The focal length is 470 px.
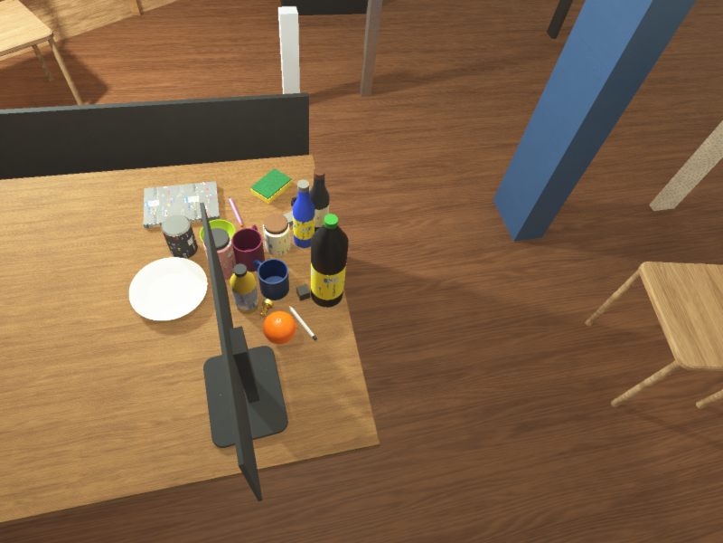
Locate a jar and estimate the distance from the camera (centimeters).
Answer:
[276,234], 126.5 centimeters

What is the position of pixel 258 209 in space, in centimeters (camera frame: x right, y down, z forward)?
(-31.3, -18.9, 143.6)

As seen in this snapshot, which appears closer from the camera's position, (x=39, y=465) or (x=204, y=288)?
(x=39, y=465)

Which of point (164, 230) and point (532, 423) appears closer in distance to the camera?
point (164, 230)

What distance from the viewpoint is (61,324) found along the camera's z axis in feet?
3.839

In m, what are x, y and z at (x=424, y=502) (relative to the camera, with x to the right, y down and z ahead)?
(0.226, 0.831, 1.695)

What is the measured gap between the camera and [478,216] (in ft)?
8.213

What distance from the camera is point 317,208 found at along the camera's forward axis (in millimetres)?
1300

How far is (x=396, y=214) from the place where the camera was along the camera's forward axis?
2.462 metres

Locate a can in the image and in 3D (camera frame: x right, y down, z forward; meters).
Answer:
(179, 236), at (-0.475, -0.091, 1.228)

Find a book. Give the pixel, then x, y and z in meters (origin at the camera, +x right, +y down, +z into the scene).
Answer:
[180, 203], at (-0.539, -0.203, 1.402)

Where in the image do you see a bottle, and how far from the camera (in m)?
(244, 290), 1.138 m

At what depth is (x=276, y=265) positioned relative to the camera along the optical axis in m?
1.259

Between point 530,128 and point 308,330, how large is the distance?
5.018 feet

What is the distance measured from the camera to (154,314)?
1192 mm

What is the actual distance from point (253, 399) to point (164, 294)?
0.389 meters

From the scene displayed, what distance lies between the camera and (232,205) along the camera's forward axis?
56.07 inches

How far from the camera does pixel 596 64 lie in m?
1.698

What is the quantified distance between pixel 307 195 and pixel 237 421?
671 millimetres

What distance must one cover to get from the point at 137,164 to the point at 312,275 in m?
0.901

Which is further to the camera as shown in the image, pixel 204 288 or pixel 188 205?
pixel 188 205
